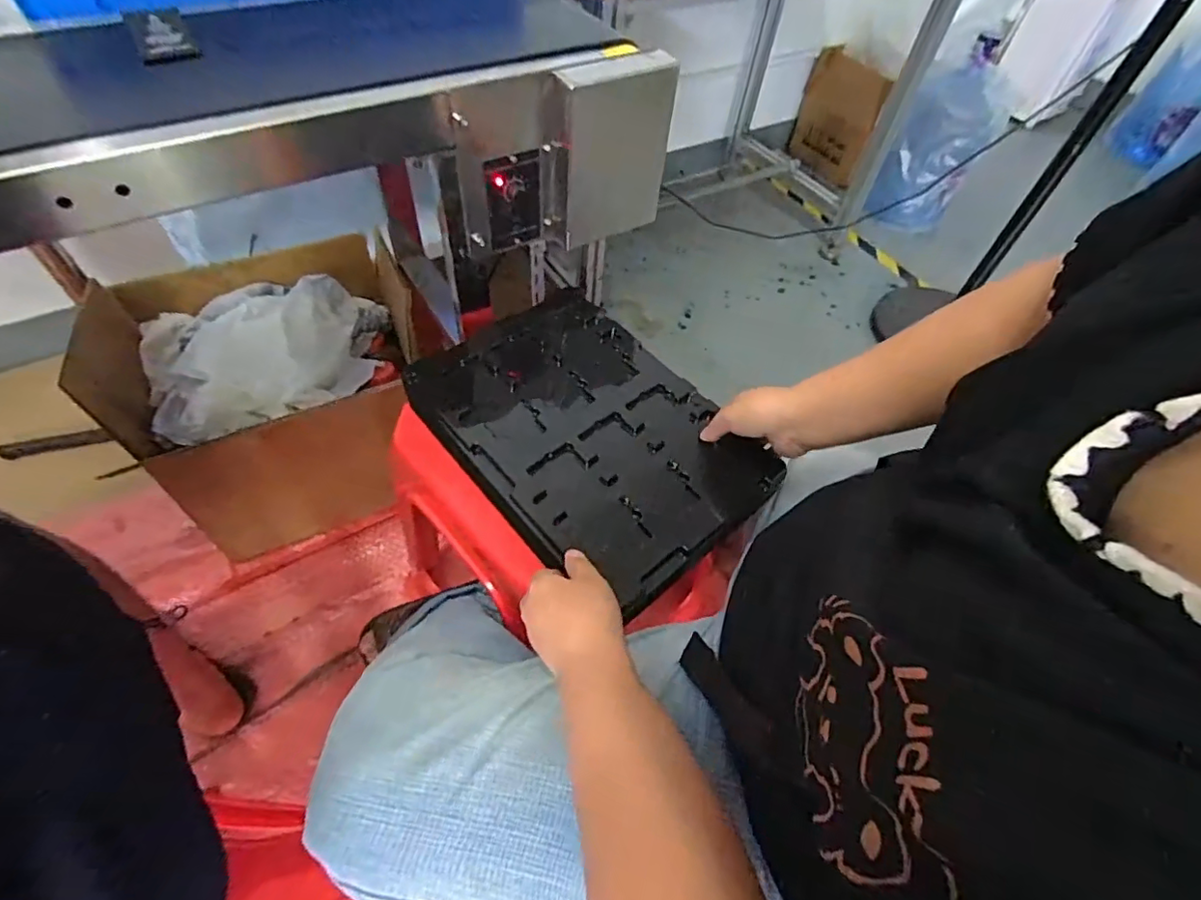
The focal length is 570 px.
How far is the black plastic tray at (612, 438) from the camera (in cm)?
56.4
